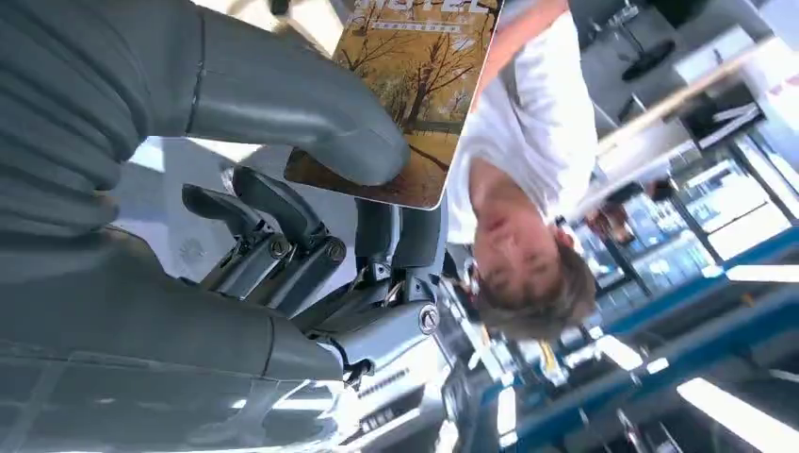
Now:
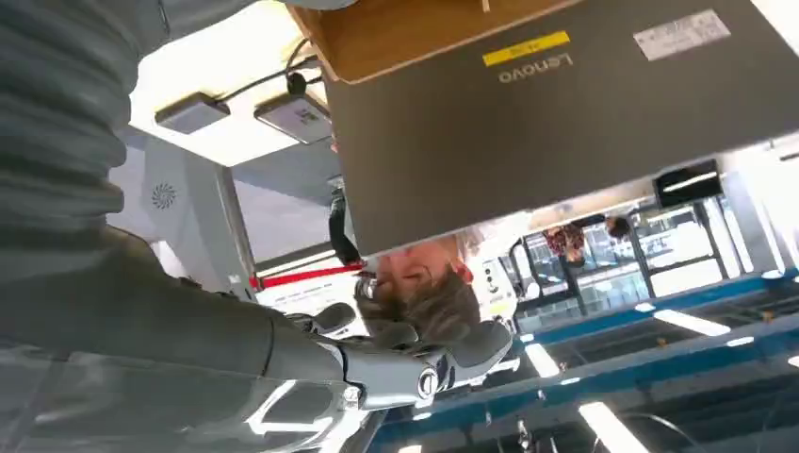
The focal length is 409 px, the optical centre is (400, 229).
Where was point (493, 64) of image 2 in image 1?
out of view
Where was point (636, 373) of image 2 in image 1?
[730, 338]
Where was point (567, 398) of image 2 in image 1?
[660, 383]
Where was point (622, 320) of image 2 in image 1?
[693, 290]
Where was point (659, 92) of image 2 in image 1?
out of view
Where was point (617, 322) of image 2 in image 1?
[688, 294]
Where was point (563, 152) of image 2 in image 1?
out of view
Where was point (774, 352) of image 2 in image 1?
out of view
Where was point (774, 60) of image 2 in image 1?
out of view
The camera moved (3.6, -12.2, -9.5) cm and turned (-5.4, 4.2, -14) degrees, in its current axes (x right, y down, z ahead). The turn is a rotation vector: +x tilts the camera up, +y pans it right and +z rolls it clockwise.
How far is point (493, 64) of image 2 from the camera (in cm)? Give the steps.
Same point in image 1: out of view, so can't triangulate
Depth: about 35.1 cm
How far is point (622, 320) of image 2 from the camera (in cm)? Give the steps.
Same point in image 1: (693, 290)
Lens distortion: small
With the camera's turn undone = (693, 290) rotated by (5.4, -4.2, 14) degrees = (629, 311)
Disparity in y = 311 - 320 = -9 px, too small to triangulate
Depth: about 484.8 cm
